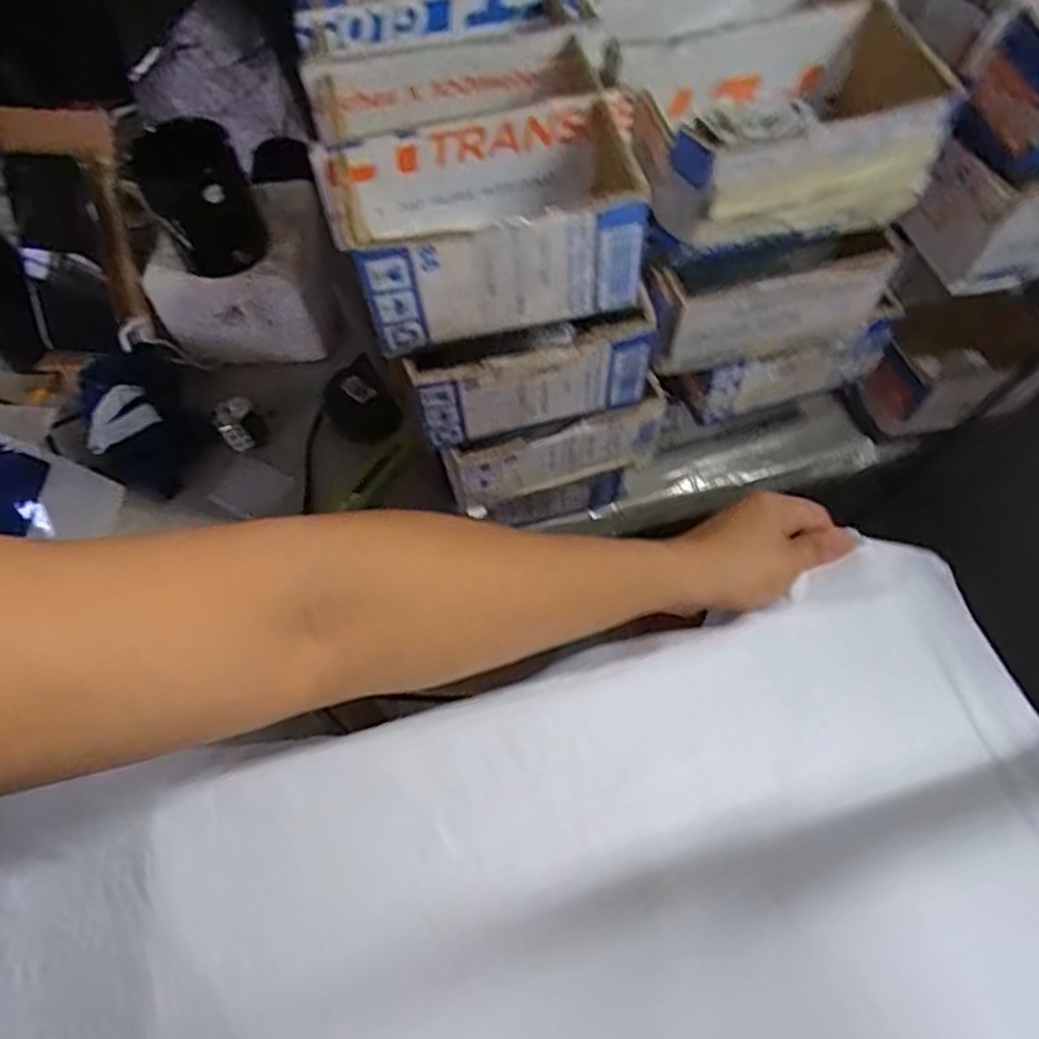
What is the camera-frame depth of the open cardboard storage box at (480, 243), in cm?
41.9
